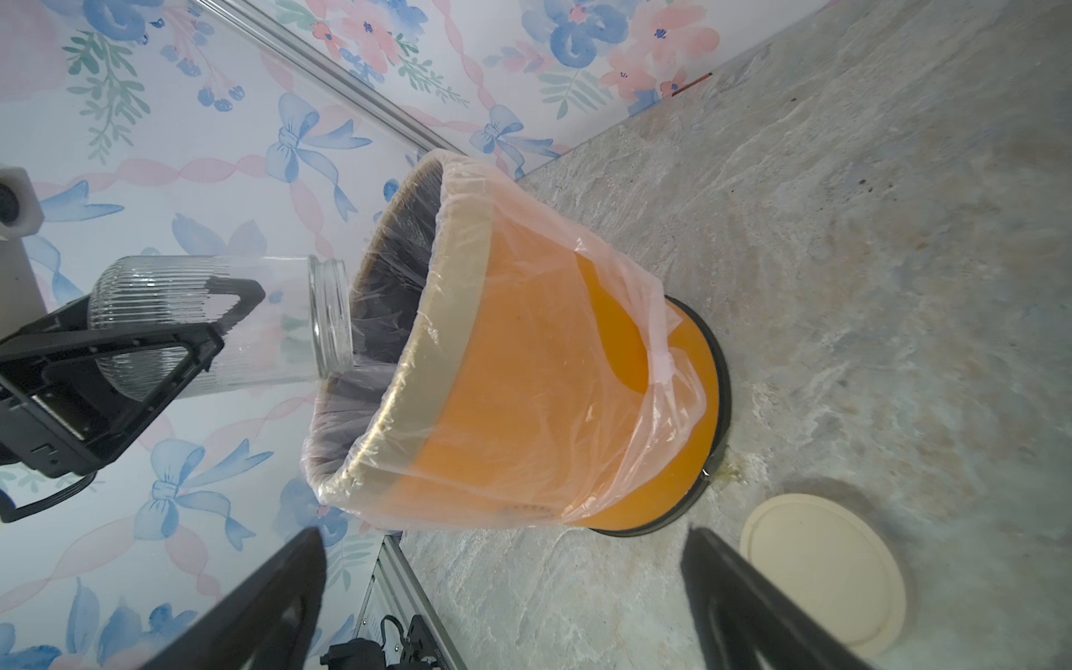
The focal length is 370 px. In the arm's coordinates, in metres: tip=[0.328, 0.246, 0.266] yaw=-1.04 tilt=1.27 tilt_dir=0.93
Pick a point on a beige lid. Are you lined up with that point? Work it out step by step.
Beige lid: pixel (813, 548)
Going straight down, the gripper lands at: (844, 593)
Offset right in the picture ≈ -0.007 m
Offset up in the picture ≈ 0.022 m
Picture right, in the arm's axes = (cos(yaw), sin(yaw)) = (cos(-1.04), sin(-1.04)) = (0.506, -0.862)
Picture up, in the arm's axes = (-sin(yaw), cos(yaw)) = (0.862, 0.506)
Move = offset right · picture right + offset up · picture up = -0.007 · (0.506, -0.862) + 0.022 · (0.862, 0.506) = (0.015, 0.017) m
Target = tip + move = (0.328, 0.246) + (0.015, 0.017) = (0.343, 0.263) m
Length of the move = √(0.015² + 0.017²) = 0.023 m
Lined up (within 0.02 m)? 0.023 ≥ 0.02, so no
